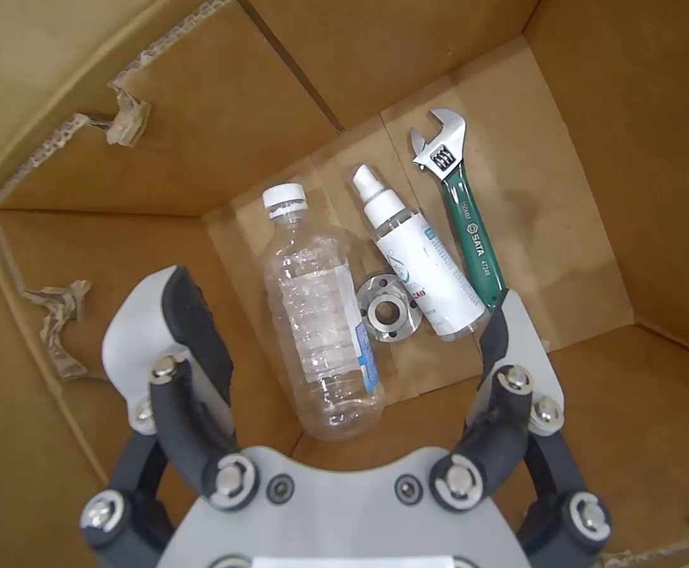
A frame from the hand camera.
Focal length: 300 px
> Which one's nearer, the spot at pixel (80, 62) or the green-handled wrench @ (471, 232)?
Comparing the spot at pixel (80, 62) with the green-handled wrench @ (471, 232), the nearer to the camera is the spot at pixel (80, 62).
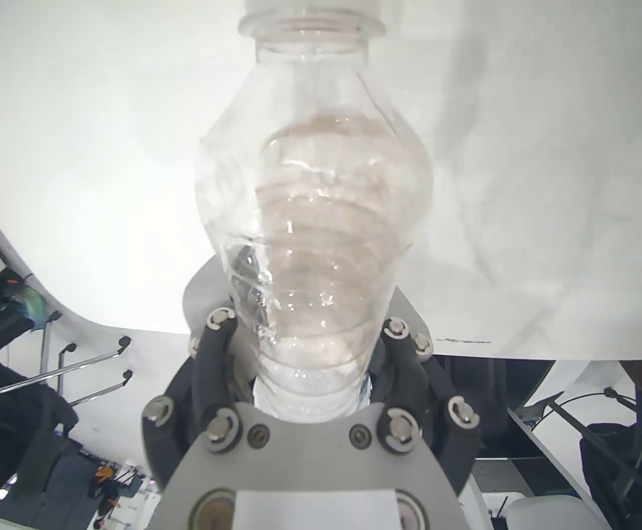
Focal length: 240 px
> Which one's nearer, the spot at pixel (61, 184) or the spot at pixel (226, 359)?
Comparing the spot at pixel (61, 184) with the spot at pixel (226, 359), the nearer to the camera is the spot at pixel (226, 359).
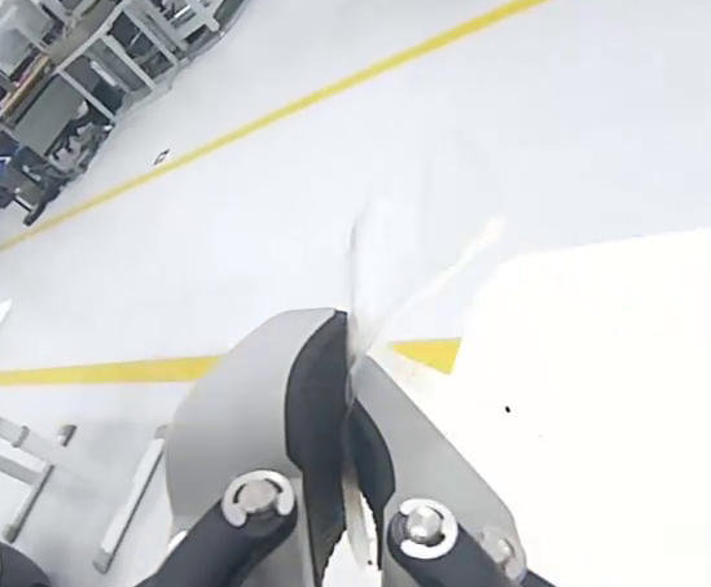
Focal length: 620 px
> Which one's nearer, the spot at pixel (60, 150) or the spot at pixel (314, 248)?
Comparing the spot at pixel (60, 150) with the spot at pixel (314, 248), the nearer to the camera is the spot at pixel (314, 248).
